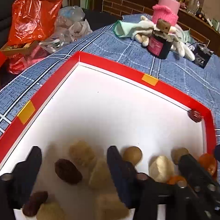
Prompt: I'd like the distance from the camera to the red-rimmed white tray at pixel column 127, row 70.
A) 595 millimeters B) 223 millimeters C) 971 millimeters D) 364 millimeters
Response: B)

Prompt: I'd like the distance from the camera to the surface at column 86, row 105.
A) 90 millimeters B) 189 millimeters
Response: B)

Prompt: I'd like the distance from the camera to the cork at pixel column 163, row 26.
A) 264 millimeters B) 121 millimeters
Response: A)

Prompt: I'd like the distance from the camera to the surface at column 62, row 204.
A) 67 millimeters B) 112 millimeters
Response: B)

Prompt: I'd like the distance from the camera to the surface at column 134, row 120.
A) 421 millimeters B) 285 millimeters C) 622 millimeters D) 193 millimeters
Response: D)

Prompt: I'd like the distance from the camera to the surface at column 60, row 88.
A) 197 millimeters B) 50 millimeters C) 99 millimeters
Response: A)

